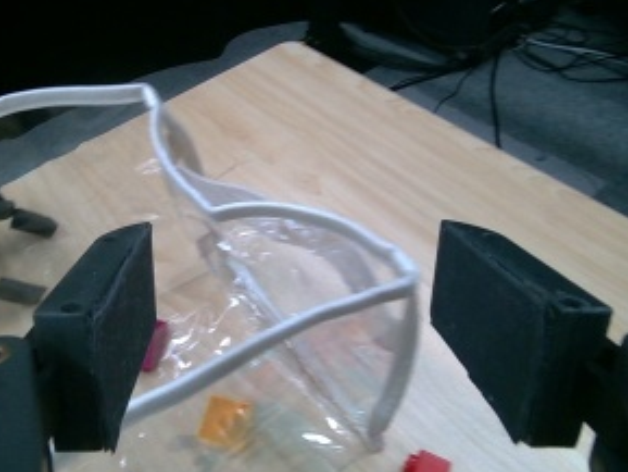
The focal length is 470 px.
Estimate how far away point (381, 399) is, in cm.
24.1
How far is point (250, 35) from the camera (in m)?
1.620
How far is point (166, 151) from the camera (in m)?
0.233
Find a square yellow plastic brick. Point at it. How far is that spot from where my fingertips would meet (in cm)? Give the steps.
Where the fingertips would meet: pixel (290, 247), depth ≈ 11.2 cm
Square yellow plastic brick: pixel (227, 418), depth ≈ 32.2 cm
Forward = object depth - fingertip depth = 32.2 - 11.2 = 21.0 cm
Right of the fingertips ≈ -2.7 cm
Down from the fingertips ≈ 12.9 cm
Straight-line distance = √(forward² + right² + down²) = √(21.0² + (-2.7)² + 12.9²) = 24.8 cm
